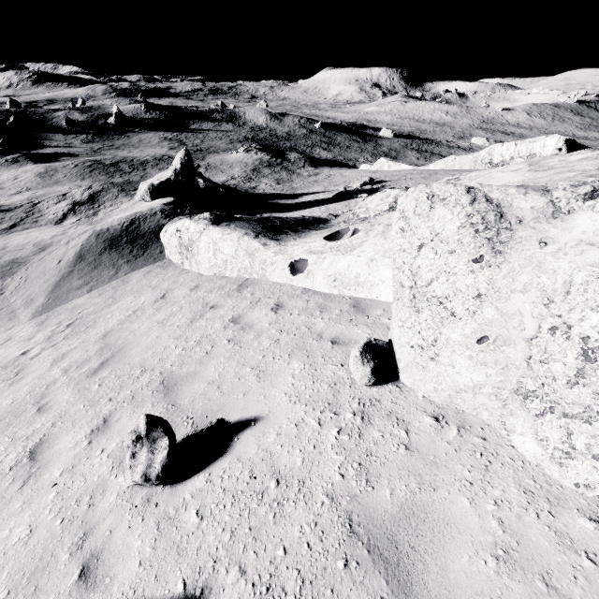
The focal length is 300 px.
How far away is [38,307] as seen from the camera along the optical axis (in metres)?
12.0

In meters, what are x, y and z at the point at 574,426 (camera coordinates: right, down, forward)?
(2.25, 1.04, 2.45)

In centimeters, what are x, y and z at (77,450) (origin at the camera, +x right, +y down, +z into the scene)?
(-344, 234, 464)

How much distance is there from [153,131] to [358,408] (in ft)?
314

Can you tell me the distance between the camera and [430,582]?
2.20 meters

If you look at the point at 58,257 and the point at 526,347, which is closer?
the point at 526,347

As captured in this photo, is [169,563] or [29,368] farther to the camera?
[29,368]

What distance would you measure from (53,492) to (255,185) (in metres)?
36.7

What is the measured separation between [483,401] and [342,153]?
85691mm

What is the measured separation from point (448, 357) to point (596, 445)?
1277 millimetres

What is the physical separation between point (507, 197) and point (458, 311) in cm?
123

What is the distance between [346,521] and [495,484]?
1.36m

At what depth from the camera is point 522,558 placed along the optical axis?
7.16ft

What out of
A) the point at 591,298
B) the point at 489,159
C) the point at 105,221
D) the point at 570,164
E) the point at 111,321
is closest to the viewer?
the point at 591,298

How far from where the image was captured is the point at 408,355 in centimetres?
379

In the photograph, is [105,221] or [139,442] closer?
[139,442]

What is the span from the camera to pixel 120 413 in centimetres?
519

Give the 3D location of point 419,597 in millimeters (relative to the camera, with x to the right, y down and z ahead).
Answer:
(861, 2134, 2145)

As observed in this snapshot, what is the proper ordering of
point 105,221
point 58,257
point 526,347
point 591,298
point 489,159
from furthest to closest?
point 489,159
point 105,221
point 58,257
point 526,347
point 591,298

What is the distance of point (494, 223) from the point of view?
9.80 feet

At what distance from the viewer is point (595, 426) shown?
7.58 ft

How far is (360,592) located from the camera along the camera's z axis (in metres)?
2.25

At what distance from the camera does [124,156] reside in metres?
49.1
